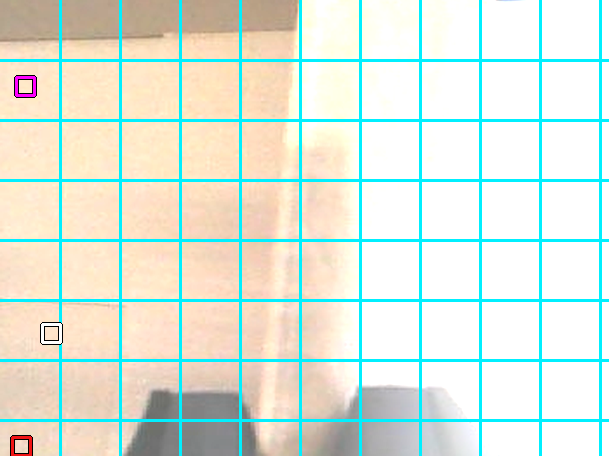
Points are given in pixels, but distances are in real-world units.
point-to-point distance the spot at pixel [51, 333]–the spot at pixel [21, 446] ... 48 mm
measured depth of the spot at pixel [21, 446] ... 361 mm
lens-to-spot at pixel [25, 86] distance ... 396 mm
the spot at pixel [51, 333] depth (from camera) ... 363 mm
